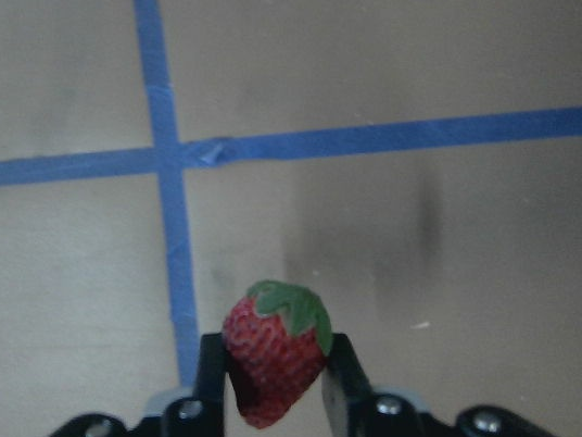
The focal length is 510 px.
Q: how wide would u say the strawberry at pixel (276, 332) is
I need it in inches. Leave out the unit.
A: 1.2
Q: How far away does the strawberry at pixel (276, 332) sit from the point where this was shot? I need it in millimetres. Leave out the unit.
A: 136
